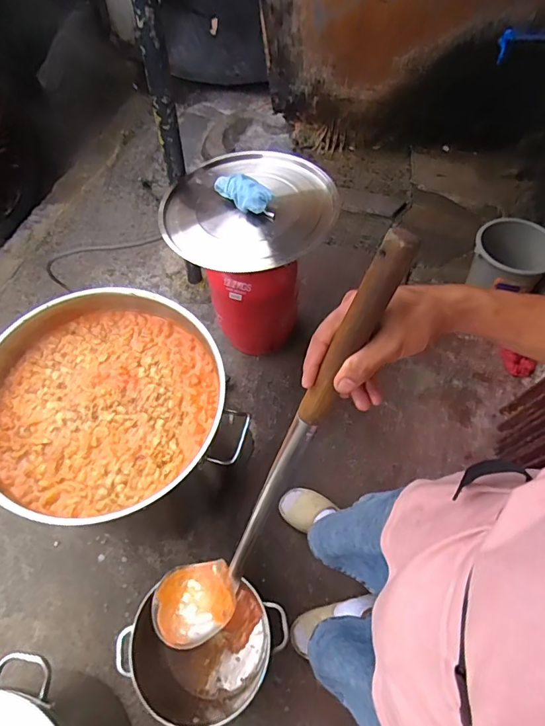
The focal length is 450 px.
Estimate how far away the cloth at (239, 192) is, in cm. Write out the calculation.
Edges: (217, 178), (268, 211)
Real size ≈ 16.7 cm
Apparent size = √((268 − 217)² + (211 − 178)²) = 61 px
Depth = focal length × real size / apparent size = 450 × 16.7 / 61 = 123.2 cm
